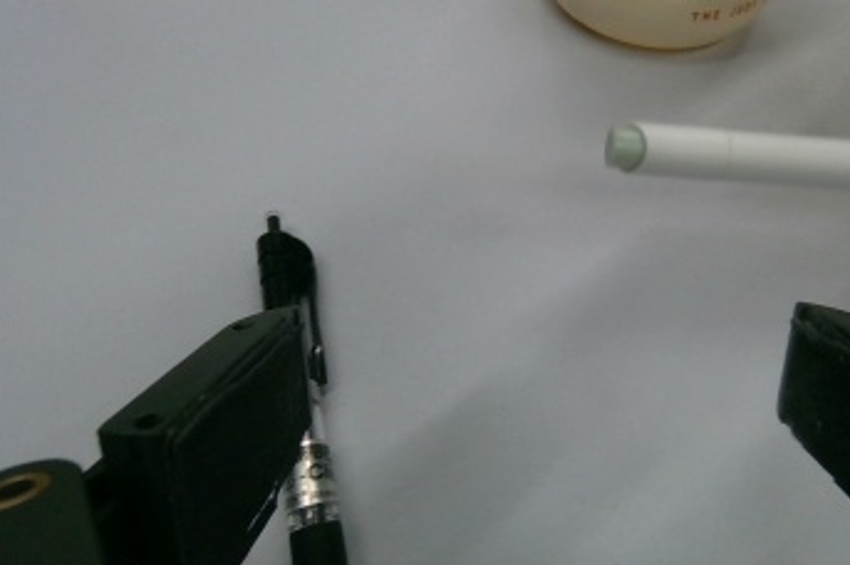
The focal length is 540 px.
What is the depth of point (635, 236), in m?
0.180
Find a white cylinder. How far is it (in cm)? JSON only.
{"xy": [657, 149], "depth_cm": 13.0}
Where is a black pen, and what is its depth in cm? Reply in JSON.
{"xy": [318, 563], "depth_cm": 11.9}
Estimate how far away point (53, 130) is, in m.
0.193
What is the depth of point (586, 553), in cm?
12.9
